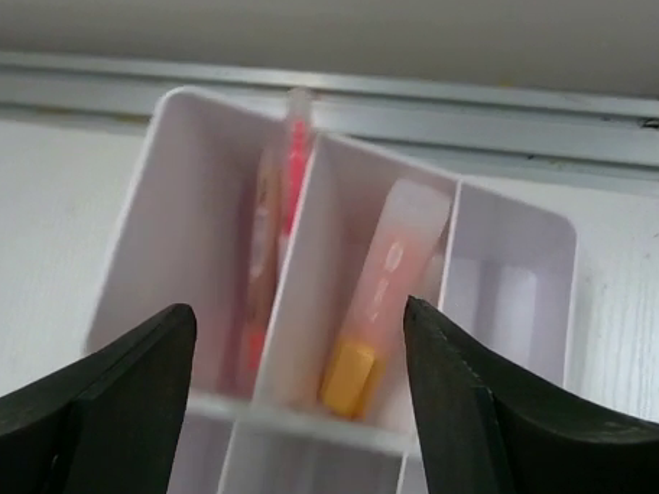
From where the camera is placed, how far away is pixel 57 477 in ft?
0.240

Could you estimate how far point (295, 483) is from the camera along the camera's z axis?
0.269 m

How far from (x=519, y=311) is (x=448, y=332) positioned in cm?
16.7

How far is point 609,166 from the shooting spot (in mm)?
315

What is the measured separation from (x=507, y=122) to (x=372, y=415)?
18.3cm

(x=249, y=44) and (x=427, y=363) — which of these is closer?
(x=427, y=363)

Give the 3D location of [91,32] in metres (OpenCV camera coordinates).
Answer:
(-0.159, -0.144, 0.376)

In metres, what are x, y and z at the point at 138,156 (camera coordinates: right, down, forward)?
(-0.113, -0.053, 0.333)

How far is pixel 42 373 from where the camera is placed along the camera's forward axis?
0.991ft

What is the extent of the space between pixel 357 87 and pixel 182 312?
24.8 cm

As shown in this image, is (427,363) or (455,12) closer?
(427,363)

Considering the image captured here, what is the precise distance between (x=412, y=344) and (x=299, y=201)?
0.065 m

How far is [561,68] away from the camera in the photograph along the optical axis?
0.329m

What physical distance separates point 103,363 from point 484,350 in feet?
0.229

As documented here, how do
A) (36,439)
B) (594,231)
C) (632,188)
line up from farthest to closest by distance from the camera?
1. (632,188)
2. (594,231)
3. (36,439)

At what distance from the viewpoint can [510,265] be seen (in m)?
0.275

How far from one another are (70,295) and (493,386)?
0.281m

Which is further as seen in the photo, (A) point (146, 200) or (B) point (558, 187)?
(B) point (558, 187)

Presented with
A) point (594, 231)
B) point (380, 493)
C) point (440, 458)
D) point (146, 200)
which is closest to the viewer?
point (440, 458)

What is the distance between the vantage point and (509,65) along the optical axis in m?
0.336

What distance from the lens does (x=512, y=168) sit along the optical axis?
12.64 inches

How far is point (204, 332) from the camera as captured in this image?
0.222m

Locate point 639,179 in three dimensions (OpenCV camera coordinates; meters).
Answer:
(0.167, -0.036, 0.308)
